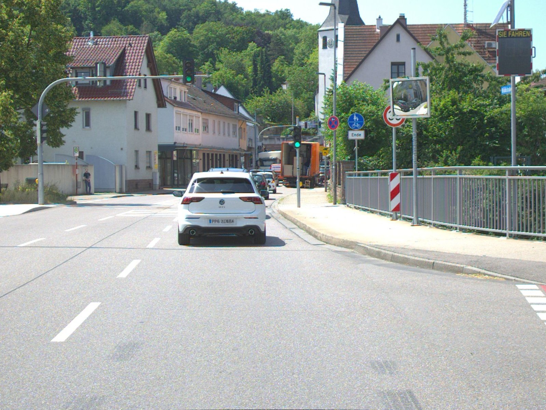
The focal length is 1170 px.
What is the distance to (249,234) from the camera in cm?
2282

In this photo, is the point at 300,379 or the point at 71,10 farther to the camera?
the point at 71,10

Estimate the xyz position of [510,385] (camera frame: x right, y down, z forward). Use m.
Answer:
(1.73, 1.30, 8.50)

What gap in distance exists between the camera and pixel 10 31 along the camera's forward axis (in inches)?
1991

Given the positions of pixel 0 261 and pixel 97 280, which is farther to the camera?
pixel 0 261

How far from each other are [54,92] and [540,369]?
40.3 metres

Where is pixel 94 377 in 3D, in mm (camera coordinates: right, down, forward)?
(-1352, 1293, 8864)

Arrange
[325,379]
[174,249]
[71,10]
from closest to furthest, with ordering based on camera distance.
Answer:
[325,379] → [174,249] → [71,10]

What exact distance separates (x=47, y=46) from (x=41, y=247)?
3276 cm

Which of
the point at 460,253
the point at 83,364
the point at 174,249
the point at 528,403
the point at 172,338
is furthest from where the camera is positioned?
the point at 174,249

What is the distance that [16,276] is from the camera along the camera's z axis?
54.5ft

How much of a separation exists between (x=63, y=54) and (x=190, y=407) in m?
46.3

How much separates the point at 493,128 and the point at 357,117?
808cm

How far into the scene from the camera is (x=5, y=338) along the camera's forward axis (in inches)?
421

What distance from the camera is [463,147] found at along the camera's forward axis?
46.1 m

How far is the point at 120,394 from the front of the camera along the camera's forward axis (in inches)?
319

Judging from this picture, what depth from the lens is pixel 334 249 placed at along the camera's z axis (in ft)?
69.6

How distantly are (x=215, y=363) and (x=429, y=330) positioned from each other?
264 centimetres

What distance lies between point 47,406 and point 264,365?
85.7 inches

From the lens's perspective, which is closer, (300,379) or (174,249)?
(300,379)

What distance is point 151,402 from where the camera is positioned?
25.6ft

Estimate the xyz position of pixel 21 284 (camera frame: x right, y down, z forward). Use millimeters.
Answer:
(-3338, 1046, 15517)

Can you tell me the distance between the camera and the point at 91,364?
9.33m
